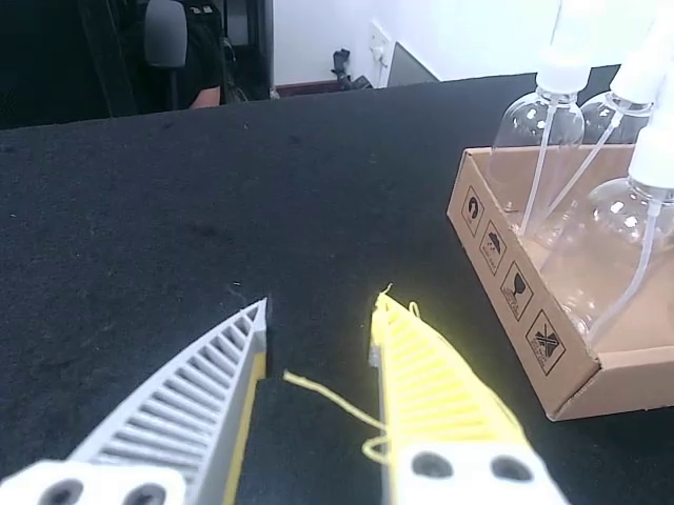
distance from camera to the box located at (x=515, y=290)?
Approximately 24 centimetres
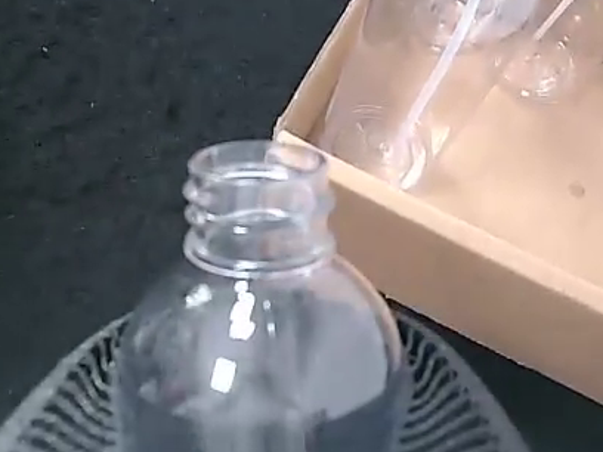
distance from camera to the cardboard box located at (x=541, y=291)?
Approximately 17 centimetres
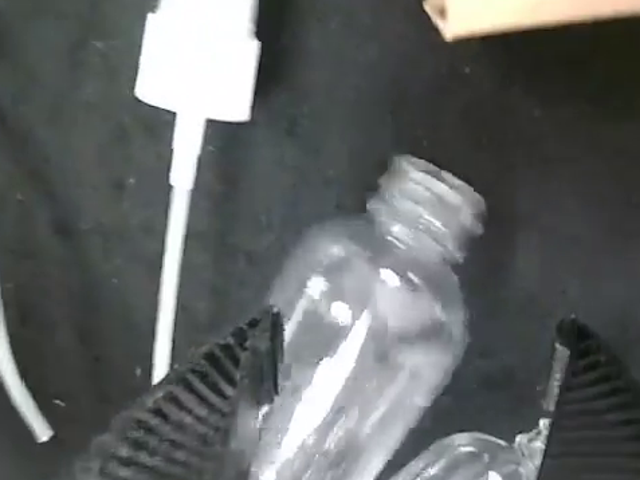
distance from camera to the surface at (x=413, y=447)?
Approximately 17 centimetres
